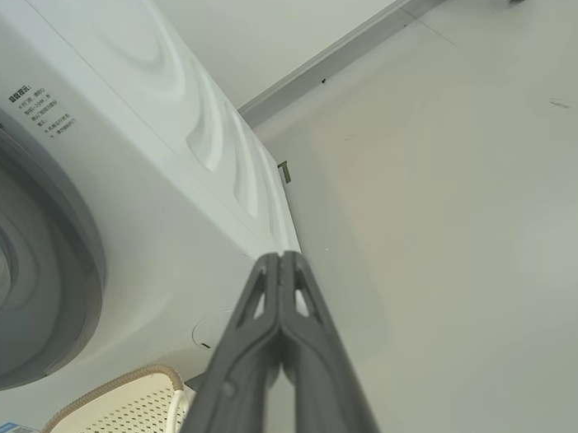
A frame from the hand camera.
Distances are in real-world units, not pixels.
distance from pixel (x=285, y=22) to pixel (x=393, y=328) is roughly 67.7 cm
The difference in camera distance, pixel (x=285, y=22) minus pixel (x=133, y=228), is 46.4 cm.
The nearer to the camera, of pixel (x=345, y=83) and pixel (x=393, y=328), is pixel (x=393, y=328).
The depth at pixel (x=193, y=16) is 81.5 cm.
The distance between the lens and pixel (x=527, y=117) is 62.3 cm.
